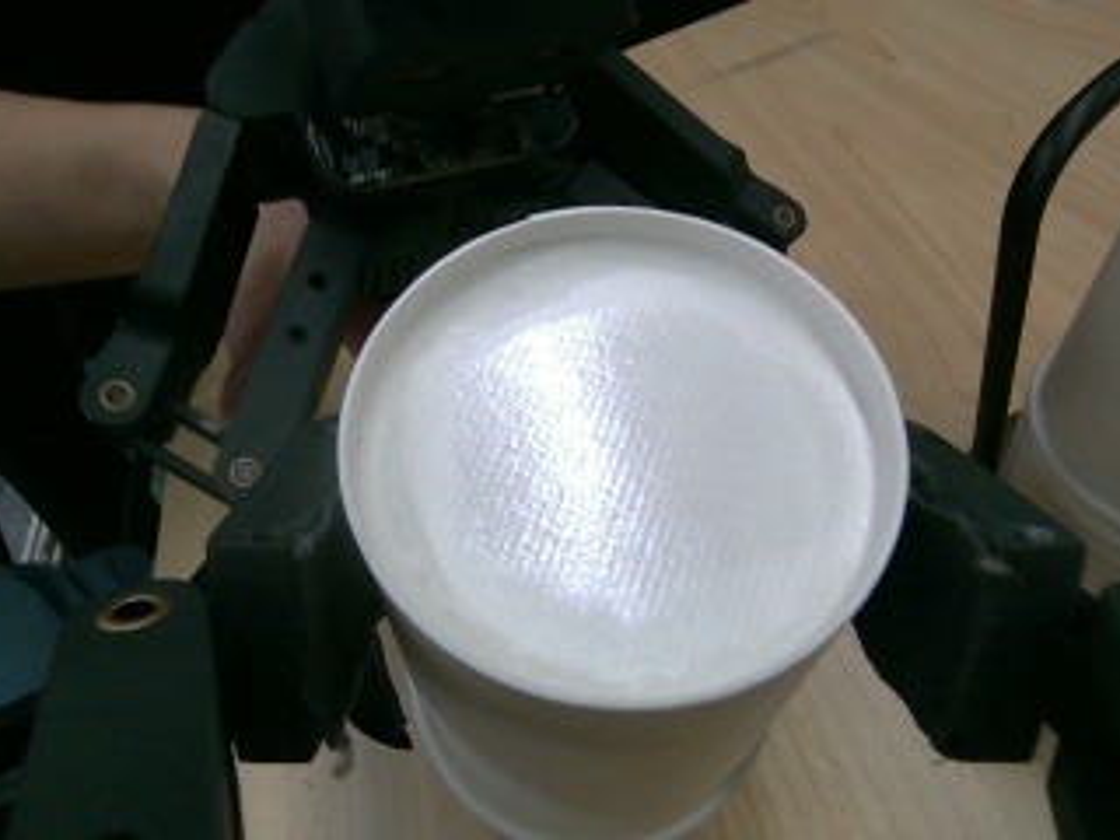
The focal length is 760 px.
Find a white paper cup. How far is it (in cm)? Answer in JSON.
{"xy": [624, 439], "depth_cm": 7.7}
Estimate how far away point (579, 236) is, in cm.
8.7
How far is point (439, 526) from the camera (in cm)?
7.3
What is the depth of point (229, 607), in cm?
6.8
